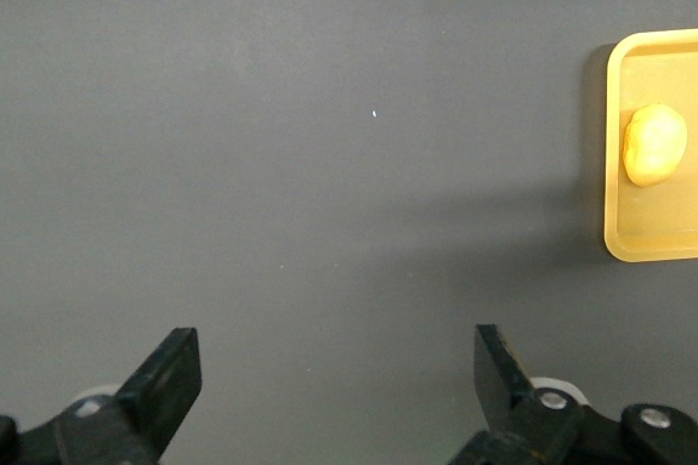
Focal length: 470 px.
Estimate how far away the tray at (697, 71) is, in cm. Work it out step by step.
Real size ≈ 25.8 cm
Edges: (678, 30), (678, 257)
Size in pixels = 257 - 30 = 227 px
Depth = focal length × real size / size in pixels = 470 × 25.8 / 227 = 53.4 cm
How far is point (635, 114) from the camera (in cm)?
52.0
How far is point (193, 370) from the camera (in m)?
0.145
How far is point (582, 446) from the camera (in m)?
0.098
